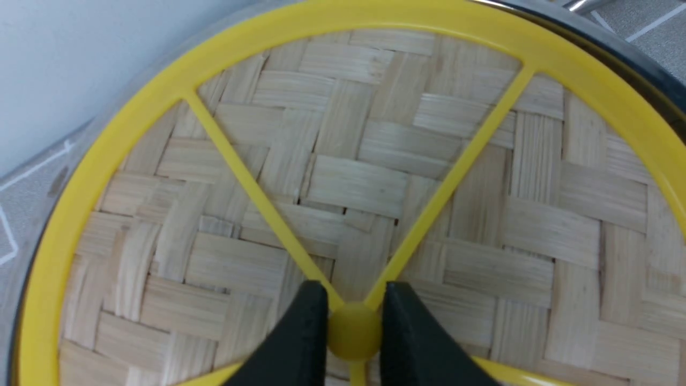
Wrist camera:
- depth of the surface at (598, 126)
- About 134 mm
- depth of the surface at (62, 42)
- About 227 mm
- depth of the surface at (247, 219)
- About 129 mm
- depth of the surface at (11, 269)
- About 255 mm
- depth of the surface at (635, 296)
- About 119 mm
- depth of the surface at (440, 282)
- About 119 mm
